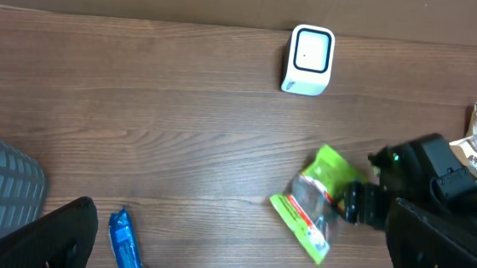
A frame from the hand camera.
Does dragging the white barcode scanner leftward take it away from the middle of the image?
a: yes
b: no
b
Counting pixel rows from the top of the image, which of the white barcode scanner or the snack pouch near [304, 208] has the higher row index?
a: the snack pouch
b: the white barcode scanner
a
